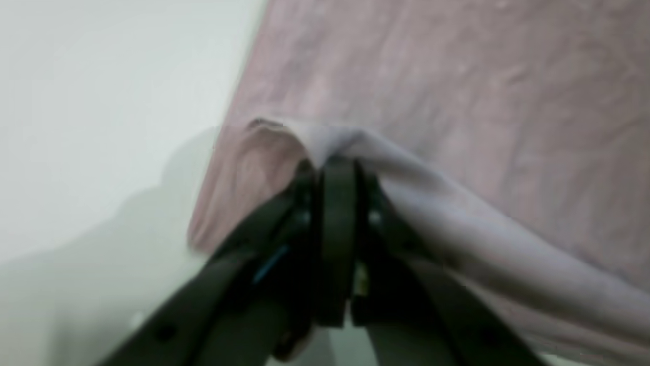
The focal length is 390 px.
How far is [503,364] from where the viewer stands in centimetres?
5.5

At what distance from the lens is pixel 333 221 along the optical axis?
0.306 feet

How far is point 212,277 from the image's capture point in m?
0.07

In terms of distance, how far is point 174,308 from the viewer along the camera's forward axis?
66 mm

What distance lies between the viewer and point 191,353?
5.8 centimetres

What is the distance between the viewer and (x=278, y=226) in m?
0.09

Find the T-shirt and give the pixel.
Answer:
(515,86)
